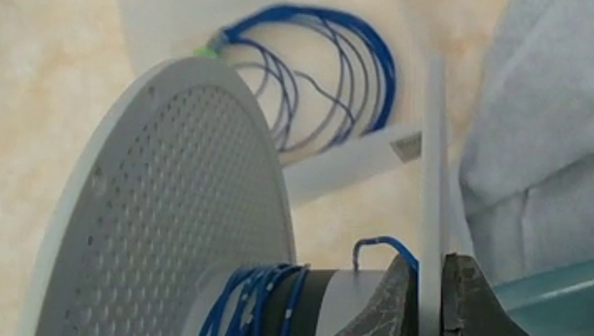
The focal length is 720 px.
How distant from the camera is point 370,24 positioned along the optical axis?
0.487 meters

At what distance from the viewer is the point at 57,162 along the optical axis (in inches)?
21.46

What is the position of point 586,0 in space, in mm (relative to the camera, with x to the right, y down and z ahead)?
(169, -99, 398)

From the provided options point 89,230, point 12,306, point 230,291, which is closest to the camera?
point 89,230

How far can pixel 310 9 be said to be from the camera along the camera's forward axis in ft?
1.633

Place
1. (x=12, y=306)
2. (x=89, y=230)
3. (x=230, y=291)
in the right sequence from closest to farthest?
(x=89, y=230), (x=230, y=291), (x=12, y=306)

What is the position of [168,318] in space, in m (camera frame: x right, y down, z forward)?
(-0.028, 0.034, 0.172)

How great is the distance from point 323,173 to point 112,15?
0.223 m

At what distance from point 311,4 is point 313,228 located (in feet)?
0.517

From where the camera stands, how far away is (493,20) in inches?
18.10

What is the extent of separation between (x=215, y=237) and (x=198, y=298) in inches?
0.67

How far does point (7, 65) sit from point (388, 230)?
1.051 ft

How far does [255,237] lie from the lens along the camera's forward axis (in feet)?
0.708

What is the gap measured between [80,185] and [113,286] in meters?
0.022

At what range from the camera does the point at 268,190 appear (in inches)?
8.89

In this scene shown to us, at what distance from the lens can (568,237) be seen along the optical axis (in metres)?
0.371

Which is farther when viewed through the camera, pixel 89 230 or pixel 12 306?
pixel 12 306

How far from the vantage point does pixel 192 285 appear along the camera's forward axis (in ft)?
0.599

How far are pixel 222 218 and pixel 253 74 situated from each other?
1.040ft

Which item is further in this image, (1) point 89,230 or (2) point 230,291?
(2) point 230,291

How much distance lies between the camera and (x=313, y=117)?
480mm

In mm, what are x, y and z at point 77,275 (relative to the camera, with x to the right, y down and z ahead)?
(-38, 19, 141)

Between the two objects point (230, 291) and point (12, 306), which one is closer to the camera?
point (230, 291)
